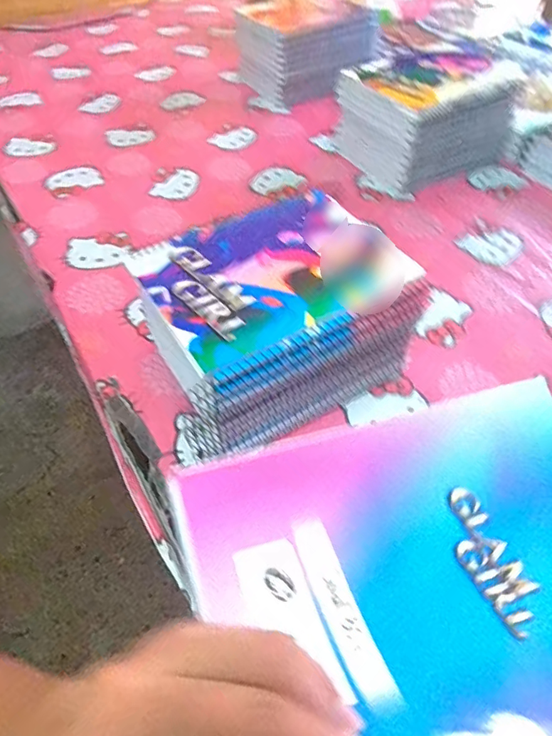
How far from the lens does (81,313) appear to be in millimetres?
546

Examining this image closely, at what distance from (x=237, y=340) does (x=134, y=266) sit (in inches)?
4.86

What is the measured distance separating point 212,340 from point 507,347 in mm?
325

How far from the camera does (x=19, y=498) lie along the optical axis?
1.388 meters

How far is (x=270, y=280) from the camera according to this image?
15.53 inches

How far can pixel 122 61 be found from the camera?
1.041m

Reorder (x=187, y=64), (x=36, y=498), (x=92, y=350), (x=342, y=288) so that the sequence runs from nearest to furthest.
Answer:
(x=342, y=288)
(x=92, y=350)
(x=187, y=64)
(x=36, y=498)

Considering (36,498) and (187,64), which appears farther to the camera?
(36,498)

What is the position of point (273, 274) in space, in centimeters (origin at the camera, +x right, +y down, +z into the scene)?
(-0.2, -7.4, 40.0)

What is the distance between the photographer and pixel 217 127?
83.8cm

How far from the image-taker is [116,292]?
569mm

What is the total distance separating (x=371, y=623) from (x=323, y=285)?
0.254 m

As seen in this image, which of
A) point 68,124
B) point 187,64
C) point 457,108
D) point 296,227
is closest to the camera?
point 296,227

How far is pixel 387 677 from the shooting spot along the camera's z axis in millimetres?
185

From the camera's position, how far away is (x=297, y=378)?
14.95 inches

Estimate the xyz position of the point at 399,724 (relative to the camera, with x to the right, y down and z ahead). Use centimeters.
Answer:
(4.2, 12.2, 17.2)

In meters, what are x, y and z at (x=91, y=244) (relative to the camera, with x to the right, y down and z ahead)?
(-0.228, -0.153, 0.624)

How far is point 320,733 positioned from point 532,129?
0.831m

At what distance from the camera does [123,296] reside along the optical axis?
0.563 meters

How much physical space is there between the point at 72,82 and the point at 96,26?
0.727 ft

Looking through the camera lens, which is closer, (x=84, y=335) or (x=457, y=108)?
(x=84, y=335)

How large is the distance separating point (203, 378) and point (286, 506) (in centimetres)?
13.8

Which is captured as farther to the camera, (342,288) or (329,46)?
(329,46)
